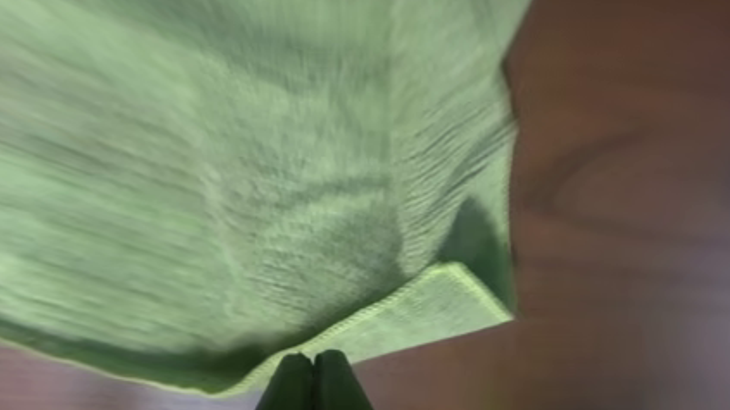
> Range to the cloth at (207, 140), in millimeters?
Around 245 millimeters.
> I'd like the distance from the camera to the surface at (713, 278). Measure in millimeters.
That's 298 millimeters.
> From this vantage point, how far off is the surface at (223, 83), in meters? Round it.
The depth is 0.24 meters.
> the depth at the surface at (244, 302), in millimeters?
278 millimeters from the camera.
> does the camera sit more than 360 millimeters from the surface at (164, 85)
no
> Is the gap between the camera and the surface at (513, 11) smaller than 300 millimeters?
yes
